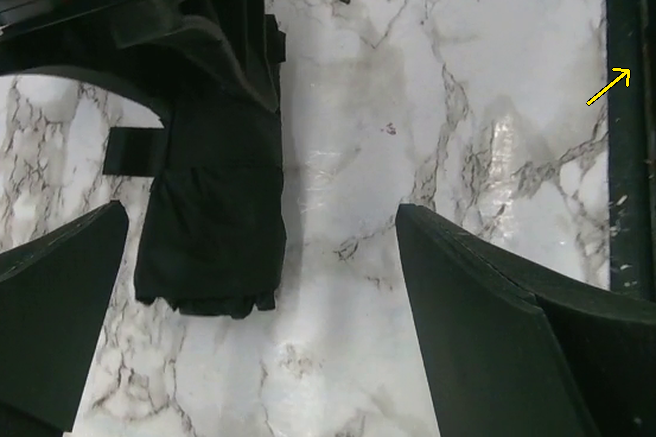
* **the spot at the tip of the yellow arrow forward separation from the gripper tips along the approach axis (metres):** 0.108
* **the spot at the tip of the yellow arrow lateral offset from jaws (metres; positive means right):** 0.186
